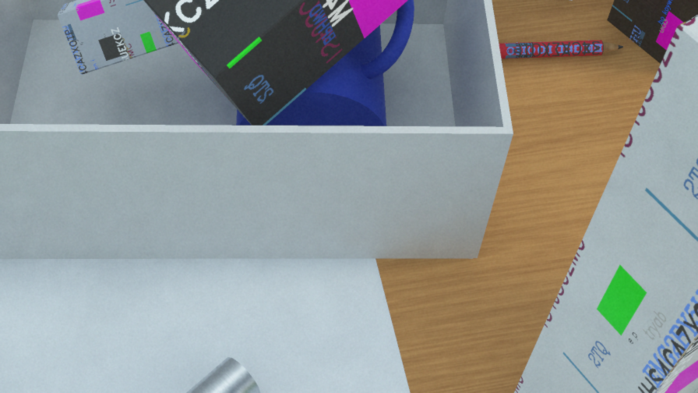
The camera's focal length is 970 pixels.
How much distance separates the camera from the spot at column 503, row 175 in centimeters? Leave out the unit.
62.4
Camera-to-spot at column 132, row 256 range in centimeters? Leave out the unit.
57.3
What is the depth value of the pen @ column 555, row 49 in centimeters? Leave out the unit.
67.8
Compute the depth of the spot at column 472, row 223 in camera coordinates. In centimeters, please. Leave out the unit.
55.5
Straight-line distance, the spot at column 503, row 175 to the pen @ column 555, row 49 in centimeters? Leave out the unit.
11.4
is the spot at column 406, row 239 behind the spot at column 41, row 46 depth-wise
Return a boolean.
false
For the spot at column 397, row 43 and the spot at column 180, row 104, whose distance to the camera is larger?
spot at column 180, row 104
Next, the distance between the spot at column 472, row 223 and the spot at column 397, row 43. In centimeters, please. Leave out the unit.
11.1
